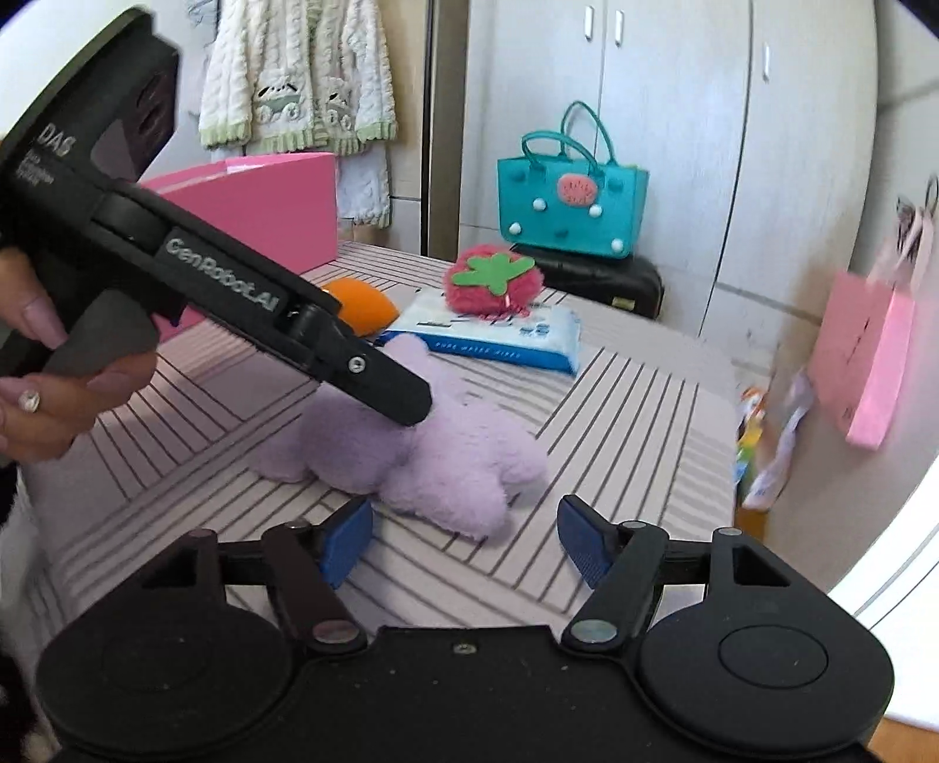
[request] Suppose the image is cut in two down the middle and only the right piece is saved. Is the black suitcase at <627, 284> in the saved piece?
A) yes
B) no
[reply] A) yes
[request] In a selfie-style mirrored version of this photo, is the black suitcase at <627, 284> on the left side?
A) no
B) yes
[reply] B) yes
